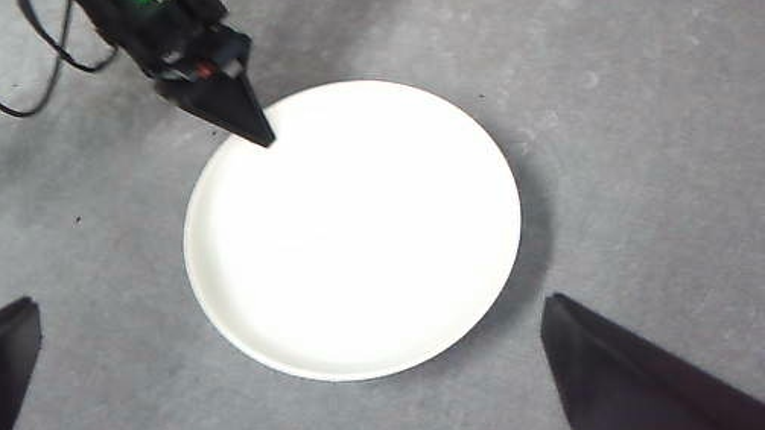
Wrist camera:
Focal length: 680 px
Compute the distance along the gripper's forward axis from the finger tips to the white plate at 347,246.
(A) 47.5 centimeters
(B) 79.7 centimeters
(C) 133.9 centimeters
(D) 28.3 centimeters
(D) 28.3 centimeters
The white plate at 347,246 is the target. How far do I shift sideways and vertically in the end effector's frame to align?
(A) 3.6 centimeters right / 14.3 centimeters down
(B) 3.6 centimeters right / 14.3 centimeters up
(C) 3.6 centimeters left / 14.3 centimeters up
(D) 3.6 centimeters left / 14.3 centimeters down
(A) 3.6 centimeters right / 14.3 centimeters down
